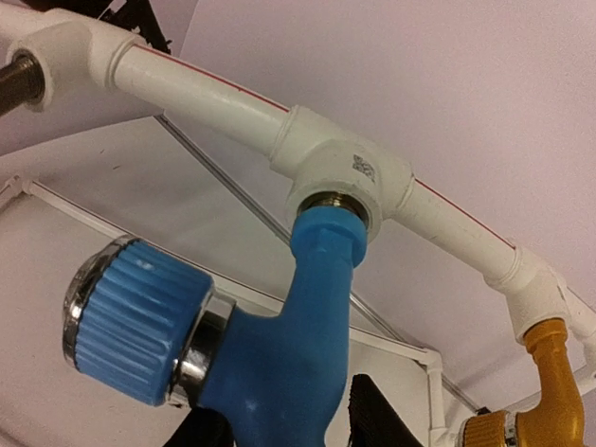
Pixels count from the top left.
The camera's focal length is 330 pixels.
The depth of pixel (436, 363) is fifty-nine centimetres.
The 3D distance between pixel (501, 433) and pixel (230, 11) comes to seventy-nine centimetres.
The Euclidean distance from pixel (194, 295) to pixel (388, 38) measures fifty-four centimetres.
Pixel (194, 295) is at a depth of seven centimetres.
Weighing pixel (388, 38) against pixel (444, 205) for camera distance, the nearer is pixel (444, 205).
